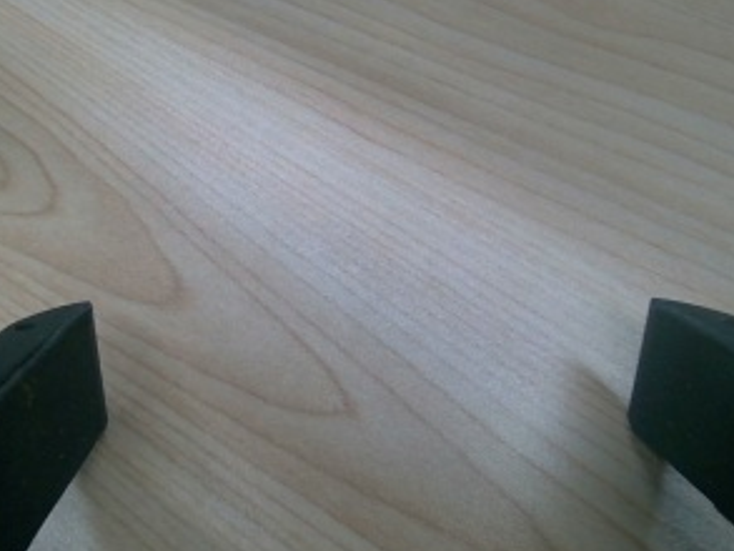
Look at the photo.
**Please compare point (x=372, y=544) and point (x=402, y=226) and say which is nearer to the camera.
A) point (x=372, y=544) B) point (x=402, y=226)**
A

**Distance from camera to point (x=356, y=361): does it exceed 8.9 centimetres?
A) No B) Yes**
B

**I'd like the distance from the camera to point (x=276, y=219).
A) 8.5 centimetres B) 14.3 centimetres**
B

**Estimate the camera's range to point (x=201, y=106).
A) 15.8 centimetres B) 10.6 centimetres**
A

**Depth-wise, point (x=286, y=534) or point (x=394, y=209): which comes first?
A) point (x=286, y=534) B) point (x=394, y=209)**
A

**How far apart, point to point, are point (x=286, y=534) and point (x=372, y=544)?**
1.8 centimetres

